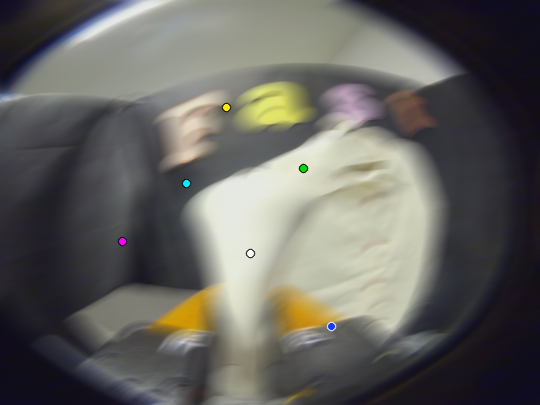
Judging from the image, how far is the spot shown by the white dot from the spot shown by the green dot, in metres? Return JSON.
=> {"answer_m": 0.239}
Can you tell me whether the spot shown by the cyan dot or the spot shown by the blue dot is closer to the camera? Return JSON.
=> {"answer": "spot shown by the blue dot"}
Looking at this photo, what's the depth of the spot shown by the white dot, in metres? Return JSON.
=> {"answer_m": 0.112}
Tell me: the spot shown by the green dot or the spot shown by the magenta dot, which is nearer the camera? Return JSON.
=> {"answer": "spot shown by the green dot"}
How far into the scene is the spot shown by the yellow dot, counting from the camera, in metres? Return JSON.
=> {"answer_m": 0.634}
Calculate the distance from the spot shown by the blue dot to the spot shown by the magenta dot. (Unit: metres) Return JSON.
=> {"answer_m": 0.758}
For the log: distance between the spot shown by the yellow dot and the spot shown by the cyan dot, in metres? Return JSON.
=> {"answer_m": 0.391}
